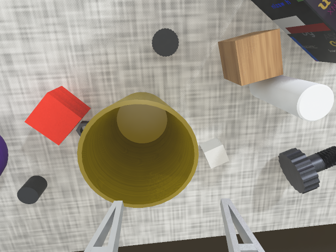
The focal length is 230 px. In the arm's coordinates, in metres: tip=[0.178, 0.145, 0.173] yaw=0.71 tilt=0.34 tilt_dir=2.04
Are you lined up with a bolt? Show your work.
Bolt: pixel (304, 168)
Spot straight below the gripper: (158, 111)
Offset right in the image ~ 0.145 m
Offset up in the image ~ -0.058 m
Image right, in the arm's axes = (cos(yaw), sin(yaw)) = (cos(0.71), sin(0.71)) = (0.758, 0.652)
Image up, in the arm's axes = (-sin(yaw), cos(yaw)) = (-0.652, 0.758)
Move = offset right * image right + offset up * image up = 0.145 * (0.758, 0.652) + (-0.058) * (-0.652, 0.758) = (0.148, 0.051) m
Target = tip + move = (0.178, 0.145) + (0.148, 0.051) = (0.326, 0.196) m
Length of the move = sqrt(0.148**2 + 0.051**2) = 0.157 m
Lined up (within 0.02 m)? 0.157 >= 0.02, so no
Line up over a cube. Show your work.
Cube: pixel (214, 152)
Spot straight below the gripper: (158, 111)
Offset right in the image ~ 0.056 m
Offset up in the image ~ -0.043 m
Image right, in the arm's axes = (cos(yaw), sin(yaw)) = (cos(0.71), sin(0.71)) = (0.758, 0.652)
Image up, in the arm's axes = (-sin(yaw), cos(yaw)) = (-0.652, 0.758)
Move = offset right * image right + offset up * image up = 0.056 * (0.758, 0.652) + (-0.043) * (-0.652, 0.758) = (0.070, 0.004) m
Target = tip + move = (0.178, 0.145) + (0.070, 0.004) = (0.248, 0.149) m
Length of the move = sqrt(0.070**2 + 0.004**2) = 0.070 m
Lined up already (within 0.02 m)? 0.070 >= 0.02, so no
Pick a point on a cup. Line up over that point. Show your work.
Cup: pixel (138, 151)
Spot straight below the gripper: (158, 111)
Offset right in the image ~ -0.023 m
Offset up in the image ~ -0.037 m
Image right, in the arm's axes = (cos(yaw), sin(yaw)) = (cos(0.71), sin(0.71)) = (0.758, 0.652)
Image up, in the arm's axes = (-sin(yaw), cos(yaw)) = (-0.652, 0.758)
Move = offset right * image right + offset up * image up = -0.023 * (0.758, 0.652) + (-0.037) * (-0.652, 0.758) = (0.007, -0.043) m
Target = tip + move = (0.178, 0.145) + (0.007, -0.043) = (0.185, 0.102) m
Length of the move = sqrt(0.007**2 + (-0.043)**2) = 0.044 m
Lined up already (within 0.02 m)? 0.044 >= 0.02, so no
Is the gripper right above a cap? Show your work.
Cap: pixel (165, 42)
Spot straight below the gripper: (158, 111)
Offset right in the image ~ 0.009 m
Offset up in the image ~ 0.067 m
Image right, in the arm's axes = (cos(yaw), sin(yaw)) = (cos(0.71), sin(0.71)) = (0.758, 0.652)
Image up, in the arm's axes = (-sin(yaw), cos(yaw)) = (-0.652, 0.758)
Move = offset right * image right + offset up * image up = 0.009 * (0.758, 0.652) + 0.067 * (-0.652, 0.758) = (-0.037, 0.057) m
Target = tip + move = (0.178, 0.145) + (-0.037, 0.057) = (0.141, 0.202) m
Length of the move = sqrt((-0.037)**2 + 0.057**2) = 0.068 m
Lined up (within 0.02 m)? 0.068 >= 0.02, so no
